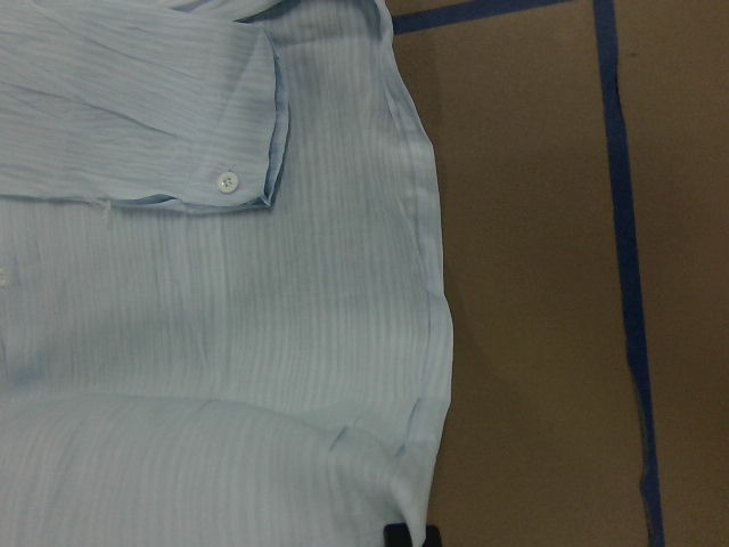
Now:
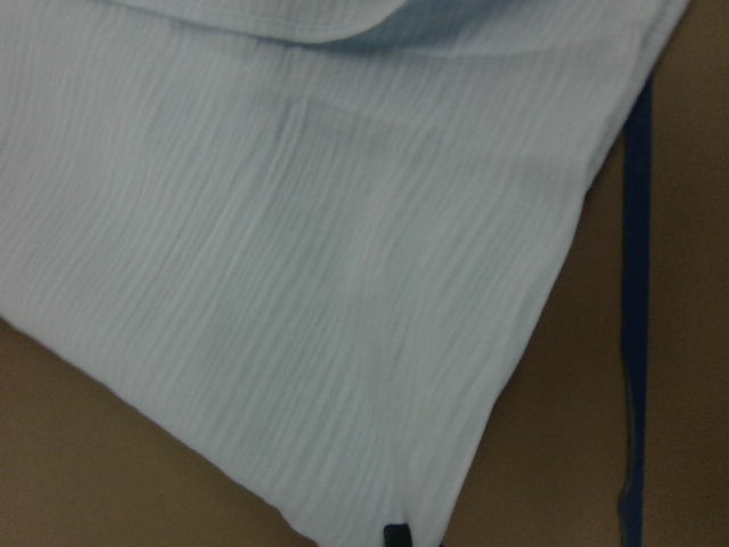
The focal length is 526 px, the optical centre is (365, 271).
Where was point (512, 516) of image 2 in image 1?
[552, 488]
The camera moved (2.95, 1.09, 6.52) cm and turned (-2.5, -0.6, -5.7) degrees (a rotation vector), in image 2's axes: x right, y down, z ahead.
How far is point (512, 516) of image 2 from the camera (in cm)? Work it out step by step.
In image 1: (552, 488)
Lens distortion: small
With the camera's turn undone = (552, 488) rotated by (2.5, 0.6, 5.7) degrees = (534, 480)
Shift in y = 480 − 516 = -36 px
Pixels from centre = 480 − 271 = 209 px
Depth = (focal length × move down − pixels from centre × move ahead) ÷ shift = (526 × 1.09 − 209 × 6.52) ÷ (-36) = (573.34 − 1362.68) ÷ (-36) = -789.34 ÷ (-36) = 21.9 cm
